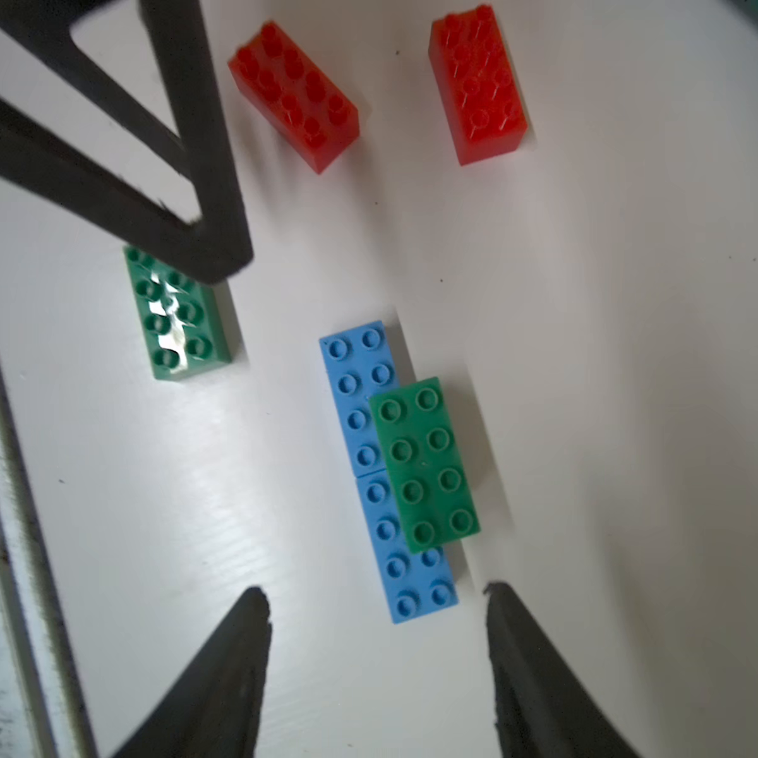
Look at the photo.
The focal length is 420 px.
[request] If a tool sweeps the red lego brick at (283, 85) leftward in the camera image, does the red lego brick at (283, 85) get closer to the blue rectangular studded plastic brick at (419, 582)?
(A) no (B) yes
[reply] A
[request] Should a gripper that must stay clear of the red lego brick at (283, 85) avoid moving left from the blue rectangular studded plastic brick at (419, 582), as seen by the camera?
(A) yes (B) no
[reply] A
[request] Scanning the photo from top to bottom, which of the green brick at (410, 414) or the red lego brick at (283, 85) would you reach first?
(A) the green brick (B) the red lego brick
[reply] B
